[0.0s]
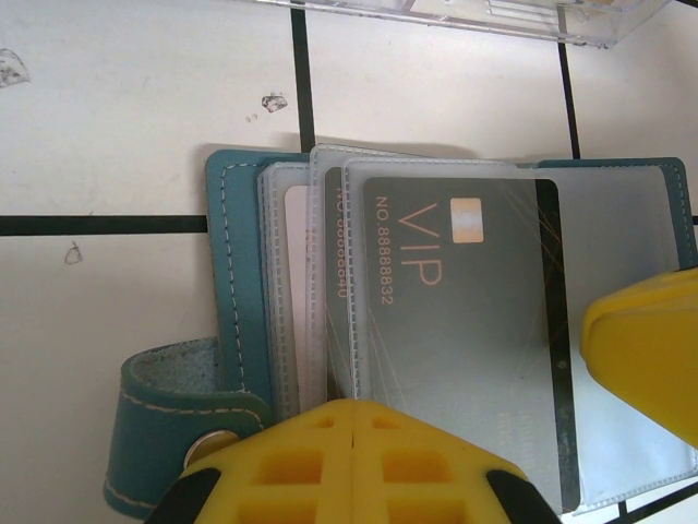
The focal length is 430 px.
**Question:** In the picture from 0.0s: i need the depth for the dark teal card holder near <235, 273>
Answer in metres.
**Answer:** 0.092

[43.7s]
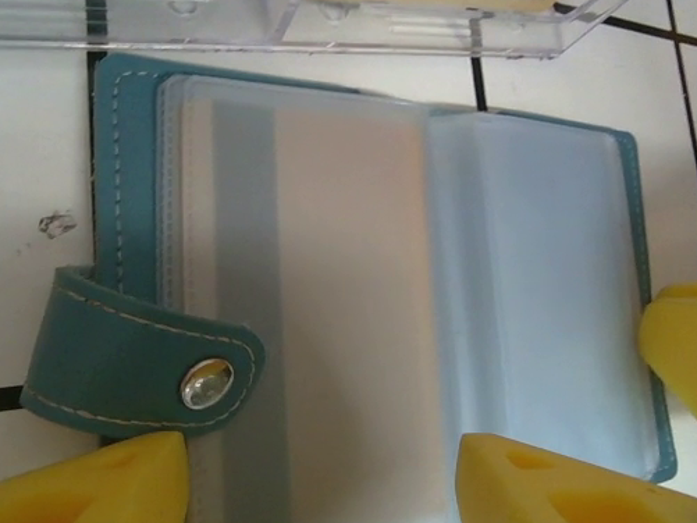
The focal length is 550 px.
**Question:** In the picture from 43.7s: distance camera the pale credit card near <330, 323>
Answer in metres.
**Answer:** 0.114

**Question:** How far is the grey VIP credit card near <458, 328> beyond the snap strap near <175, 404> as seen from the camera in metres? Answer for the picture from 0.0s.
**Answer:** 0.031

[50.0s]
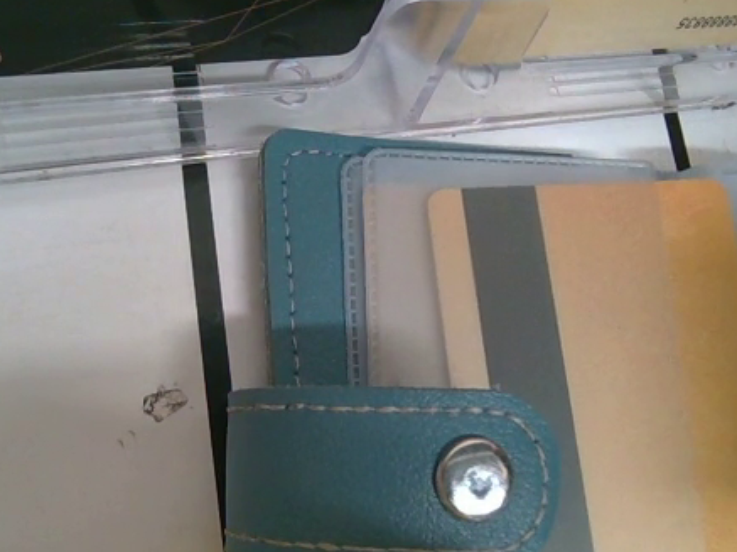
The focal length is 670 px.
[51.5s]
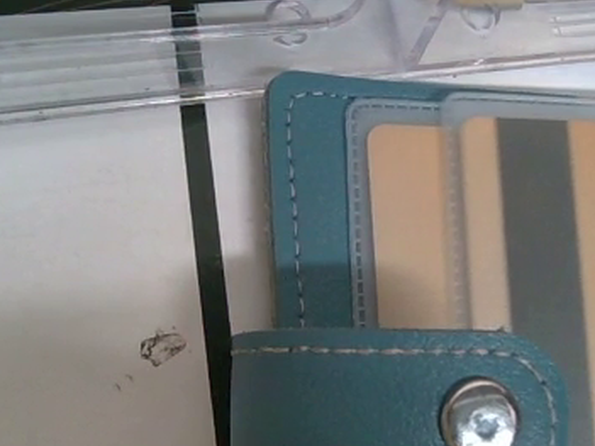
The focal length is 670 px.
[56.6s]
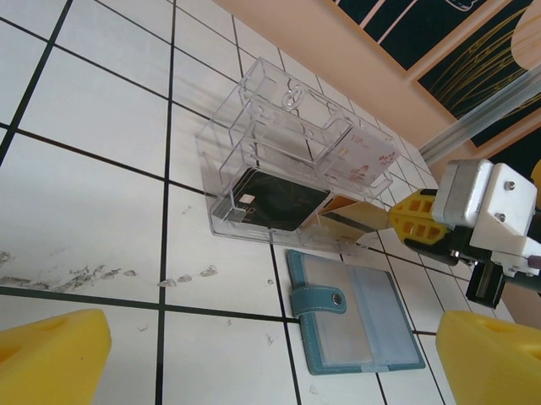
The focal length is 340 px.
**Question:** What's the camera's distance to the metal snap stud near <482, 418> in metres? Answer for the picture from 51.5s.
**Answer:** 0.069

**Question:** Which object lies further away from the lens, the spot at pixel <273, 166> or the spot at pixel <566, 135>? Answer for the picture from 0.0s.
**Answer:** spot at pixel <566, 135>

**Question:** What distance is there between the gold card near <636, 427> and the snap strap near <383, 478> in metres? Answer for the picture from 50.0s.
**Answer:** 0.055

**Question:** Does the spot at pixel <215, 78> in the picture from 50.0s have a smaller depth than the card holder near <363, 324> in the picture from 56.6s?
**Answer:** Yes.

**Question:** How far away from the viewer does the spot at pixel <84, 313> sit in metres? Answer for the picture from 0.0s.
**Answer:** 0.085

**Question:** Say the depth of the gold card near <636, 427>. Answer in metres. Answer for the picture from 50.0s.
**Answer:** 0.109

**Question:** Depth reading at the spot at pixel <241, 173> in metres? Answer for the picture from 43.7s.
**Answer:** 0.111

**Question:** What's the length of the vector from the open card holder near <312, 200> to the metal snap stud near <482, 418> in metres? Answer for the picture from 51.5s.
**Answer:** 0.044

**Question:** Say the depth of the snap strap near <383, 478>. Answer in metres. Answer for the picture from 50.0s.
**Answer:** 0.073

